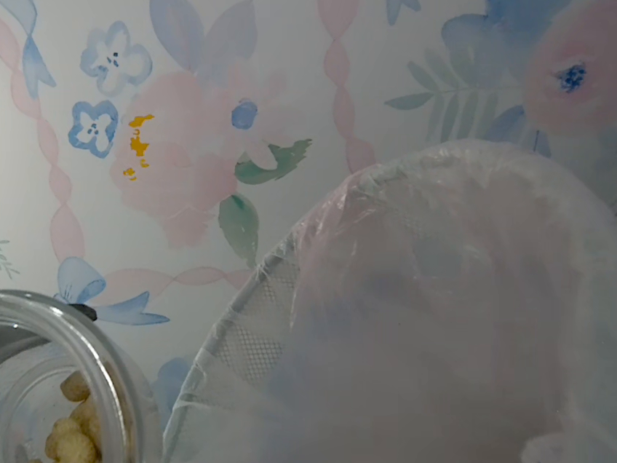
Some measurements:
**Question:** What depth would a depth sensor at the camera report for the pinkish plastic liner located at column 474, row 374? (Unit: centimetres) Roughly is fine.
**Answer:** 36

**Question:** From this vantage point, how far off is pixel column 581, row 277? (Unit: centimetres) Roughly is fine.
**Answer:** 17

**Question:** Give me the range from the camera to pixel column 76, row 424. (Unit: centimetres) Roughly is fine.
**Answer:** 17

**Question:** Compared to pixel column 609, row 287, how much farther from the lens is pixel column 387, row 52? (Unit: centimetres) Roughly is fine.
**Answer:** 39

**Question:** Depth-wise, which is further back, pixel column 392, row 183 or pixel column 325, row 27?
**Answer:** pixel column 325, row 27

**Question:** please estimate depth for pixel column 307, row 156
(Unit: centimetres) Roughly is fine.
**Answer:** 57

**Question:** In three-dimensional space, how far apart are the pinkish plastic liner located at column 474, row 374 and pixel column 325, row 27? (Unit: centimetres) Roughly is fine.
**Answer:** 34

